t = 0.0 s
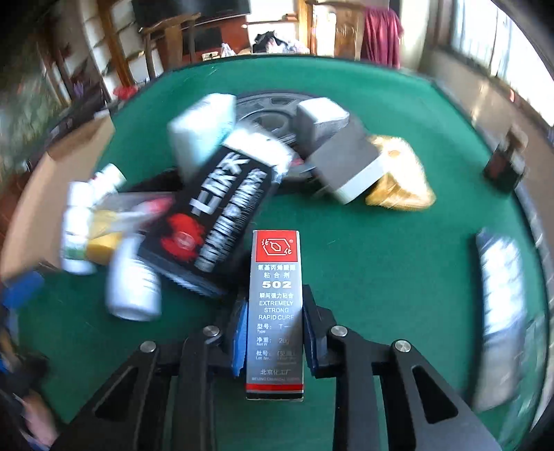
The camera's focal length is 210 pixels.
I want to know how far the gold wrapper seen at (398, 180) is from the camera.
About 0.134 meters from the camera.

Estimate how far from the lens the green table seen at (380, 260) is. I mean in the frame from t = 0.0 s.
The green table seen at (380, 260) sits about 0.131 meters away.

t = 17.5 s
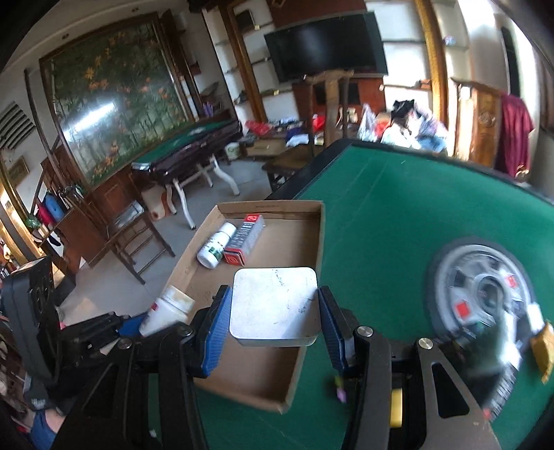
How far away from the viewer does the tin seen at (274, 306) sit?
0.106 meters or so.

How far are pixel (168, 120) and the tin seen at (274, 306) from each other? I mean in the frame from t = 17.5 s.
About 3.305 meters.

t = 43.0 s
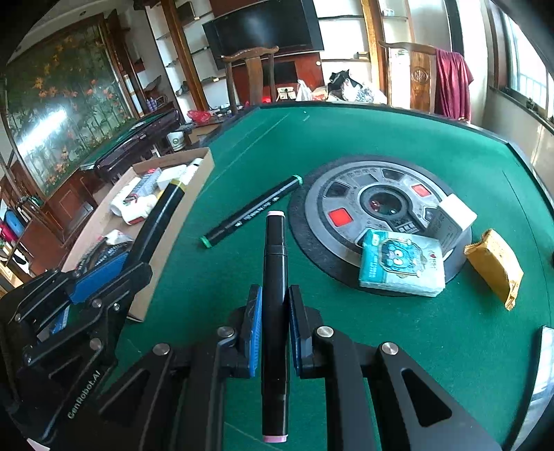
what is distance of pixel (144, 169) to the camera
Looks like 0.385 meters.

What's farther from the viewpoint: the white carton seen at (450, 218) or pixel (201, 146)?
Pixel (201, 146) is further.

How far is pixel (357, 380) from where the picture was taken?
I'd say 0.053 meters.

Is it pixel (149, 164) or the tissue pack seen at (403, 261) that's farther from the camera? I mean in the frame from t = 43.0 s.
I think pixel (149, 164).

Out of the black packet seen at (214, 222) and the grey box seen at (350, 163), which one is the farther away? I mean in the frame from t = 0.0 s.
Farther: the grey box

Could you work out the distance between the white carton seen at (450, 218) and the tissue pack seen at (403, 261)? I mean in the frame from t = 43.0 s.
About 0.060 meters apart.

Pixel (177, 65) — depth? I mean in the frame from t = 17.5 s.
2.208 meters from the camera.

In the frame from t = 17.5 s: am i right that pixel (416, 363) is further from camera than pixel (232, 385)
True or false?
False

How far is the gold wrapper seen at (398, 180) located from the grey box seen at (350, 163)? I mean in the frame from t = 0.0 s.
0.040 meters

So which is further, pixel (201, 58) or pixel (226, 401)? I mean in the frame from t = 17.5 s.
The farther one is pixel (201, 58).

